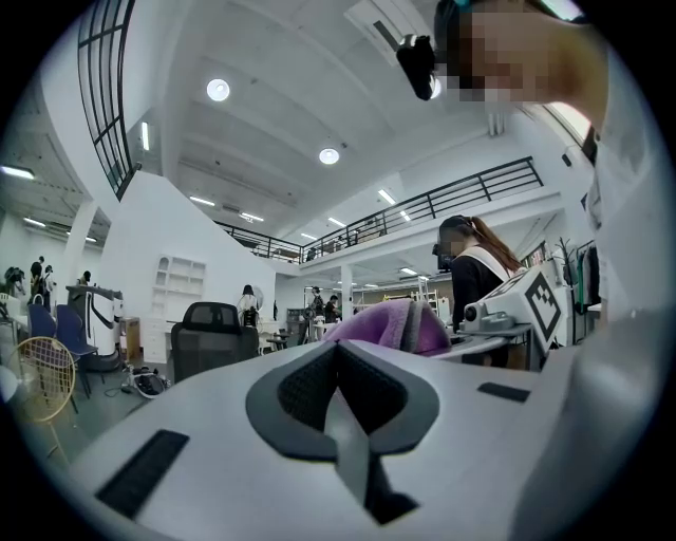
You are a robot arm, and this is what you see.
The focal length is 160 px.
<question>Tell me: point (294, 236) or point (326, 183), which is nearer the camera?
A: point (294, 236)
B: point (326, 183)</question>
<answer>B</answer>
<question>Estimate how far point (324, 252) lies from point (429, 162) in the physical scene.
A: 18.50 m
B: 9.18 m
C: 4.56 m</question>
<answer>C</answer>
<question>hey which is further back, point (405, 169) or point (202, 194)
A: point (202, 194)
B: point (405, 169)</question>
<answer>A</answer>
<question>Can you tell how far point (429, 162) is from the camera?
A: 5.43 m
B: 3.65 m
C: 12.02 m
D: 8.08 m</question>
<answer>B</answer>
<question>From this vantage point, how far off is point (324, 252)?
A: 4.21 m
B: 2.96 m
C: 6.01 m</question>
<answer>C</answer>
